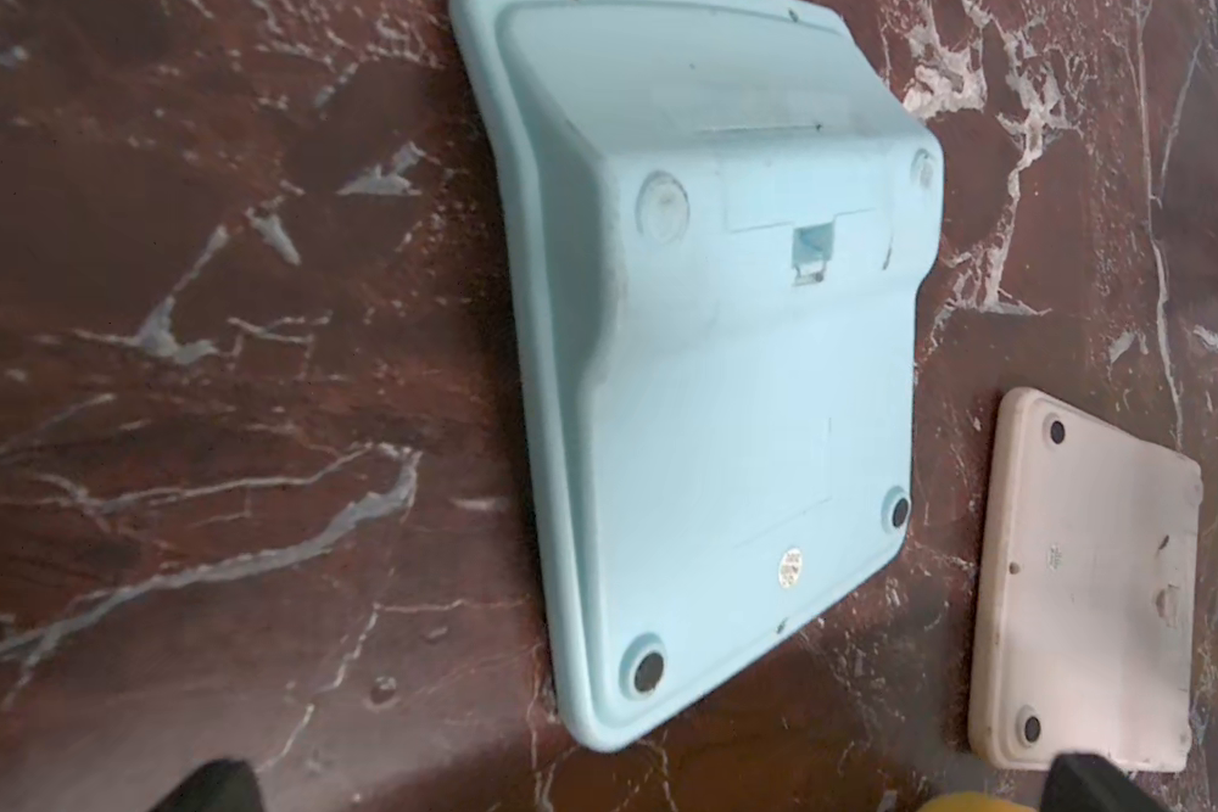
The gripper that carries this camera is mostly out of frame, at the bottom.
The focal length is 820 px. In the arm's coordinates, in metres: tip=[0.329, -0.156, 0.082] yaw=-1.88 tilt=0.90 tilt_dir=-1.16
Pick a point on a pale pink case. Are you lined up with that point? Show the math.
Pale pink case: at (1085, 586)
Where the gripper would land if lowered vertically: (390, 660)
Gap right in the picture: about 0.248 m
Gap up in the picture: about -0.021 m (as if seen from straight overhead; perspective puts the point's pixel above the landing spot)
Picture right, in the arm's axes = (cos(yaw), sin(yaw)) = (cos(-1.88), sin(-1.88)) = (-0.304, -0.953)
Picture up, in the arm's axes = (-sin(yaw), cos(yaw)) = (0.953, -0.304)
Move = gap right * picture right + gap up * picture up = 0.248 * (-0.304, -0.953) + (-0.021) * (0.953, -0.304) = (-0.095, -0.230) m
Goal = tip + move = (0.329, -0.156) + (-0.095, -0.230) = (0.234, -0.386) m
Distance to move = sqrt((-0.095)^2 + (-0.230)^2) = 0.249 m
Lined up (within 0.02 m)? 0.249 >= 0.02, so no
